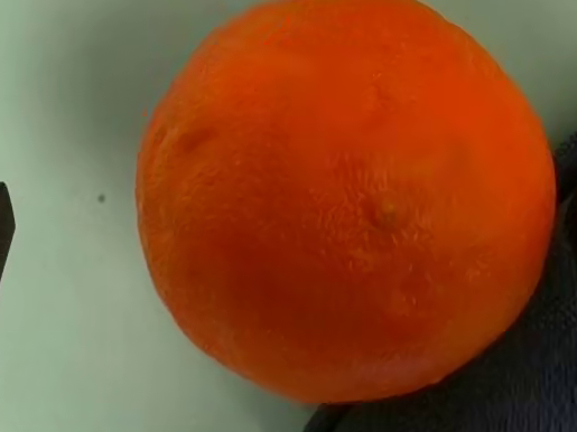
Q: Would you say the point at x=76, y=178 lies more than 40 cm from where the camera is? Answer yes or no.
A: no
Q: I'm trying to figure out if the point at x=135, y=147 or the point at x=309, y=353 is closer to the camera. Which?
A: the point at x=309, y=353
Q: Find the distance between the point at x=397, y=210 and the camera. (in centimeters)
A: 10.3 cm
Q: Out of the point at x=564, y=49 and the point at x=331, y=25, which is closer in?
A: the point at x=331, y=25
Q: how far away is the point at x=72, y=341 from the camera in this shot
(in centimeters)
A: 17.9 cm
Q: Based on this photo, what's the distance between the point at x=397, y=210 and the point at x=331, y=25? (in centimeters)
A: 2.9 cm
